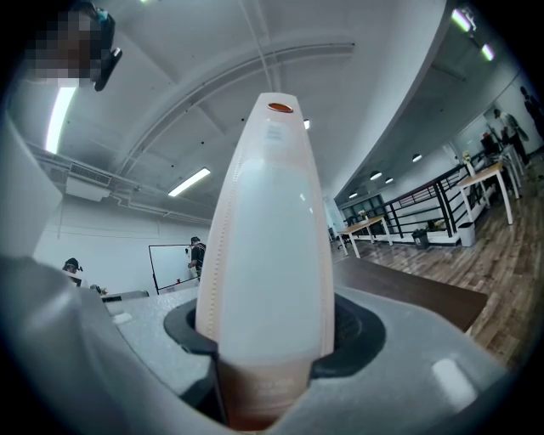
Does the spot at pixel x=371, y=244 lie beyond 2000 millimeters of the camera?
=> yes
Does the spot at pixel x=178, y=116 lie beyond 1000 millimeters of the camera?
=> yes
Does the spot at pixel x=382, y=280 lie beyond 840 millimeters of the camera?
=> no
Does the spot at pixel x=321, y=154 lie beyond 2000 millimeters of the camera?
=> yes
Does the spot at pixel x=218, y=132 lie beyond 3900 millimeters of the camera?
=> no
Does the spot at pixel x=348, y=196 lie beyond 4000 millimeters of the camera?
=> yes
